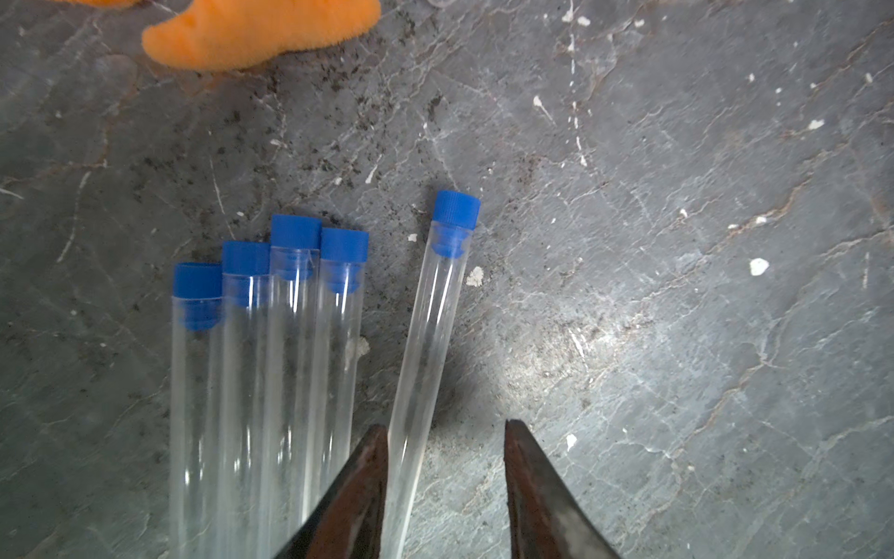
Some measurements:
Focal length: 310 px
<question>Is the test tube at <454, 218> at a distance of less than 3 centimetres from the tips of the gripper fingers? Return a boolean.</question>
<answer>false</answer>
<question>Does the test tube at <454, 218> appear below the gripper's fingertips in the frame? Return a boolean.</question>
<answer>false</answer>
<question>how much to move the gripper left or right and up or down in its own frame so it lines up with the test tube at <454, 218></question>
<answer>right: 0.3 centimetres, up: 5.3 centimetres</answer>
